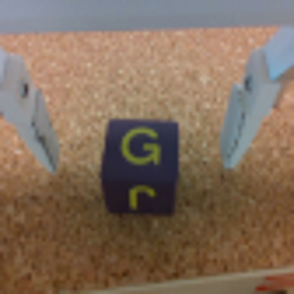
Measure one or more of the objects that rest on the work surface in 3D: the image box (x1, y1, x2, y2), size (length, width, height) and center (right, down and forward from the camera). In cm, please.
1. dark purple cube: [102, 119, 178, 214]; [3.2, 2.9, 4.5]; [-0.3, 1.3, 17.8] cm

